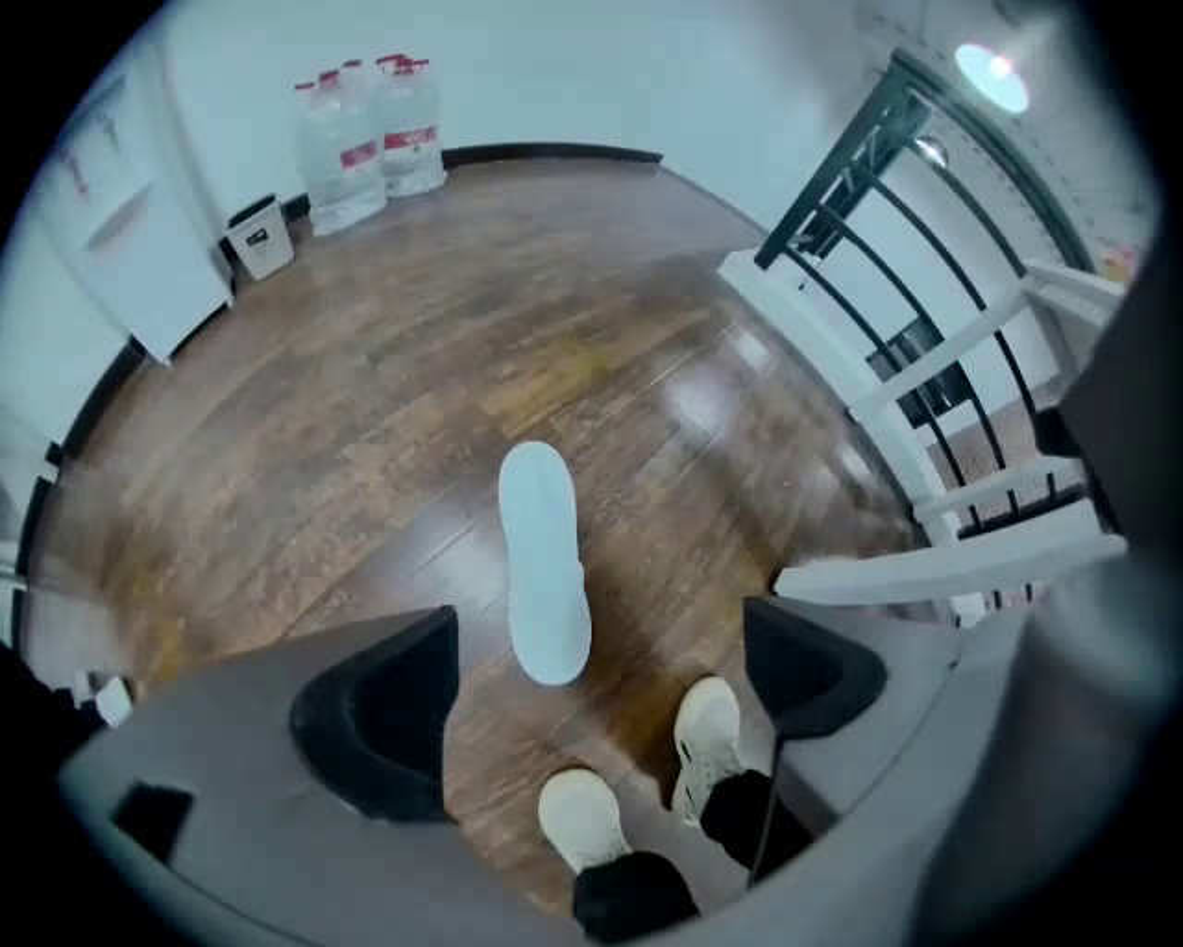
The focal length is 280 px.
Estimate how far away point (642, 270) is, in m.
0.759
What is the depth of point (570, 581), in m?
0.398
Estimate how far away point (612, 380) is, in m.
0.565
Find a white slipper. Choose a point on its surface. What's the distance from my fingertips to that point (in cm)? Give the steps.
Where the fingertips would meet: at (613, 600), depth ~ 11.0 cm
White slipper: at (536, 491), depth ~ 42.1 cm
Forward = object depth - fingertip depth = 42.1 - 11.0 = 31.1 cm
Right of the fingertips ~ -9.6 cm
Down from the fingertips ~ -2.4 cm
Distance = sqrt(forward**2 + right**2 + down**2) = sqrt(31.1**2 + (-9.6)**2 + (-2.4)**2) = 32.6 cm
